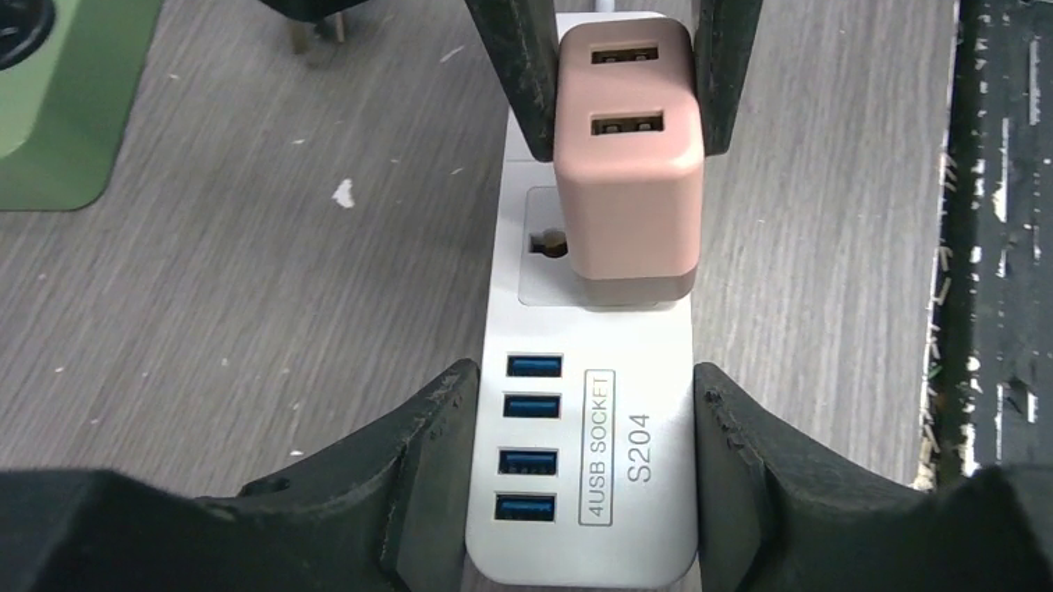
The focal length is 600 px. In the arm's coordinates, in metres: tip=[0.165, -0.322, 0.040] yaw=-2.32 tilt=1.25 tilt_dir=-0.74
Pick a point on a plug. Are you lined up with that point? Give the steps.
Plug: pixel (628, 149)
Spot straight below the gripper: (580, 378)
Offset right in the picture ~ 0.010 m
Offset up in the picture ~ 0.023 m
Picture right, in the arm's axes = (cos(yaw), sin(yaw)) = (cos(-2.32), sin(-2.32)) = (-0.681, -0.732)
Picture up, in the arm's axes = (-sin(yaw), cos(yaw)) = (0.732, -0.681)
Move = offset right * picture right + offset up * picture up = 0.010 * (-0.681, -0.732) + 0.023 * (0.732, -0.681) = (0.010, -0.023) m
Goal = tip + move = (0.165, -0.322) + (0.010, -0.023) = (0.175, -0.345) m
Length of the move = sqrt(0.010**2 + (-0.023)**2) = 0.025 m
Lined up (within 0.02 m)? 0.025 >= 0.02, so no
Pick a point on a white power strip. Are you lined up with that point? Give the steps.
White power strip: pixel (584, 477)
Spot straight below the gripper: (580, 378)
Offset right in the picture ~ 0.001 m
Offset up in the picture ~ -0.025 m
Picture right, in the arm's axes = (cos(yaw), sin(yaw)) = (cos(-2.32), sin(-2.32)) = (-0.681, -0.732)
Picture up, in the arm's axes = (-sin(yaw), cos(yaw)) = (0.732, -0.681)
Move = offset right * picture right + offset up * picture up = 0.001 * (-0.681, -0.732) + (-0.025) * (0.732, -0.681) = (-0.019, 0.016) m
Goal = tip + move = (0.165, -0.322) + (-0.019, 0.016) = (0.146, -0.306) m
Length of the move = sqrt((-0.019)**2 + 0.016**2) = 0.025 m
Lined up (within 0.02 m)? 0.025 >= 0.02, so no
